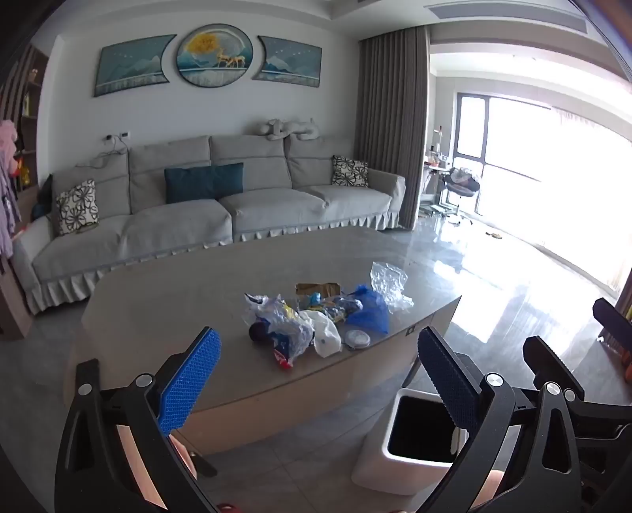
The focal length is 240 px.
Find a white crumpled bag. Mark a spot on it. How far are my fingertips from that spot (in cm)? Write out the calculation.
Where the fingertips would meet: pixel (317, 328), depth ~ 13.1 cm
White crumpled bag: pixel (325, 334), depth ~ 48.3 cm
Ahead = object depth - fingertip depth = 48.3 - 13.1 = 35.2 cm
Right of the fingertips ~ 1.6 cm
Down from the fingertips ~ 10.5 cm
Distance = sqrt(ahead**2 + right**2 + down**2) = sqrt(35.2**2 + 1.6**2 + 10.5**2) = 36.8 cm
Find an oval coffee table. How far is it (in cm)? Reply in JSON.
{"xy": [166, 299], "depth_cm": 59.0}
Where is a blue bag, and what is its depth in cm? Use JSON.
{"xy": [369, 310], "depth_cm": 56.7}
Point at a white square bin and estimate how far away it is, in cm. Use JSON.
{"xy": [418, 430], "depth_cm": 52.6}
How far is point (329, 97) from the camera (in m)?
2.331
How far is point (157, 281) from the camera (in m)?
0.663
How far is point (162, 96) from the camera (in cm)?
144.3
